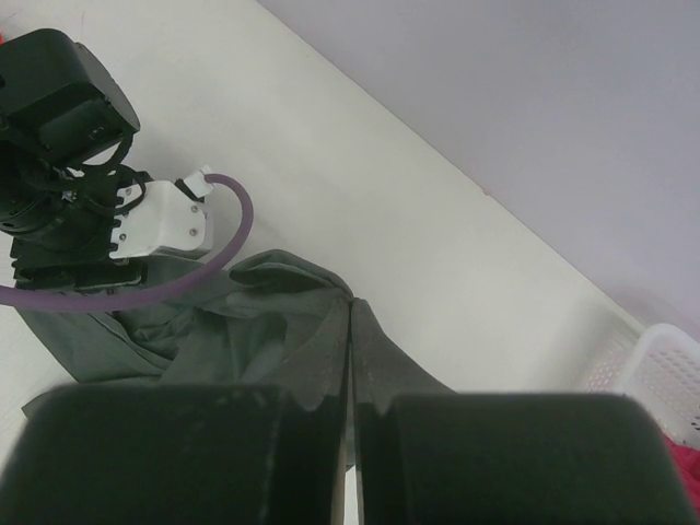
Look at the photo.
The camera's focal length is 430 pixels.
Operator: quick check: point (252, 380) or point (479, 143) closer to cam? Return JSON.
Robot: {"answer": "point (252, 380)"}
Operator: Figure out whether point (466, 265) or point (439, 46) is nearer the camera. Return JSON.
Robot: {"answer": "point (439, 46)"}
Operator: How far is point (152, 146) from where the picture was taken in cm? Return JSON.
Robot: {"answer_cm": 50.8}
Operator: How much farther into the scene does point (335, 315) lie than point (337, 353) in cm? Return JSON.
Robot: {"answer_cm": 3.3}
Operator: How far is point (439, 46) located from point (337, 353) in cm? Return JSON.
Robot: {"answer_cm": 43.3}
